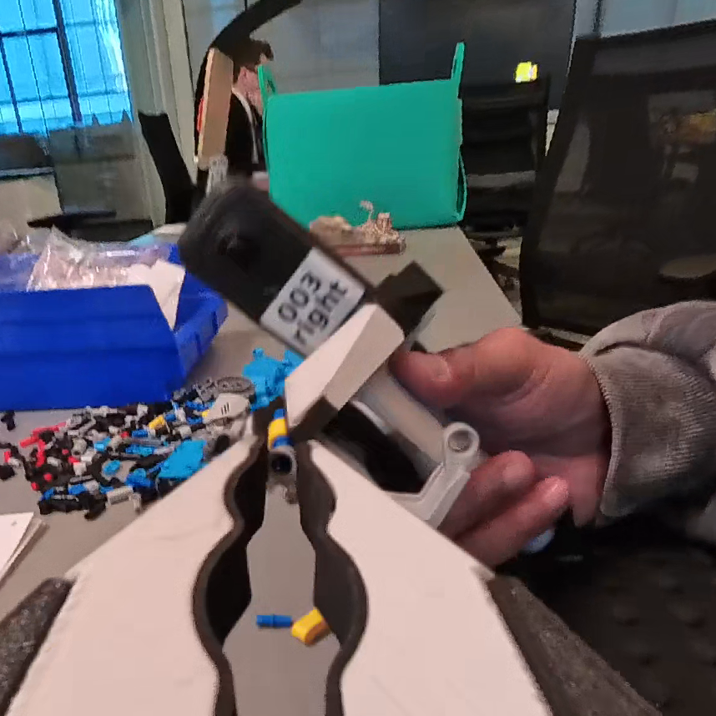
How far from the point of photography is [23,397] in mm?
557

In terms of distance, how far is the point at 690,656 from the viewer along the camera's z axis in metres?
0.234

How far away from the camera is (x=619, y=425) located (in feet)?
0.918

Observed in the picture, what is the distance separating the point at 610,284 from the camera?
141.2 cm

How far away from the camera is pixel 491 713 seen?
0.069 m

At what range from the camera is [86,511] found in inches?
15.17

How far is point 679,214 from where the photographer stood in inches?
53.66

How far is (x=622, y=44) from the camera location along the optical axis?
4.911 ft
